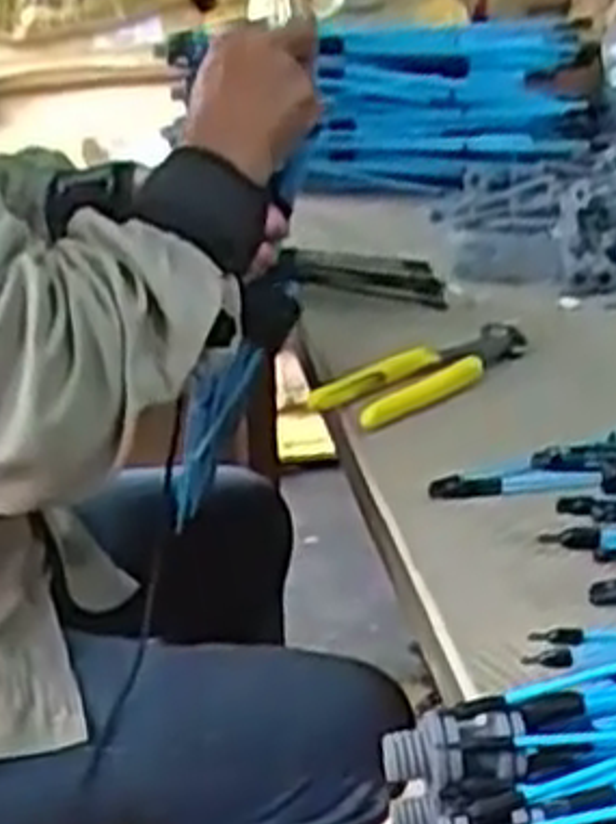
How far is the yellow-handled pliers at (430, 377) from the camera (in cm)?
82.4
